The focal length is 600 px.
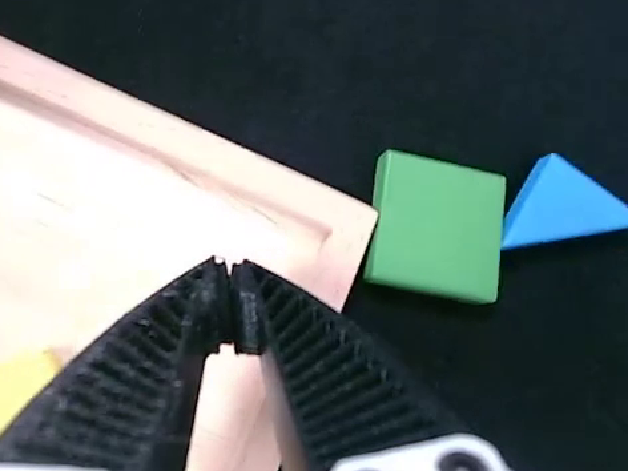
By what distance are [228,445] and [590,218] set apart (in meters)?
0.117

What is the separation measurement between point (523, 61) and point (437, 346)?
0.093m

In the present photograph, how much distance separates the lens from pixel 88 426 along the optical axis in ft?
0.279

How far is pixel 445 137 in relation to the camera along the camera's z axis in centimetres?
18.0

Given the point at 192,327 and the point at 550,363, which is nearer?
the point at 192,327

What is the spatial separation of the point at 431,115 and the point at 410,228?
39 millimetres

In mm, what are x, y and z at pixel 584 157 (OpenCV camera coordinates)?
(83, -24, 190)

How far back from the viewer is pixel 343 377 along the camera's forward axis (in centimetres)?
9.8

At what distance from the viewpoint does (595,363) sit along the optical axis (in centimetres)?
17.9

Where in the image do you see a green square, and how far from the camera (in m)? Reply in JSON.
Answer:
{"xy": [437, 225], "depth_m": 0.164}

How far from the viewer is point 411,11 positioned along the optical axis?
0.603 ft

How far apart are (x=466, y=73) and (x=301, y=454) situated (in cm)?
13.5

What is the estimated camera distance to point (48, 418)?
0.086 metres

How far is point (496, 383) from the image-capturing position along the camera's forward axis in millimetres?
171

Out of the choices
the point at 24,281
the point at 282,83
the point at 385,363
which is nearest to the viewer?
the point at 385,363

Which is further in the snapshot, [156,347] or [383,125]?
[383,125]

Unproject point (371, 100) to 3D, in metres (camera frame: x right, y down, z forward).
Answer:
(0.017, -0.040, 0.176)

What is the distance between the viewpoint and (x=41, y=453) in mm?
79

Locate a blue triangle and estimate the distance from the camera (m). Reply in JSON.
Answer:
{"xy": [559, 206], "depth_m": 0.175}
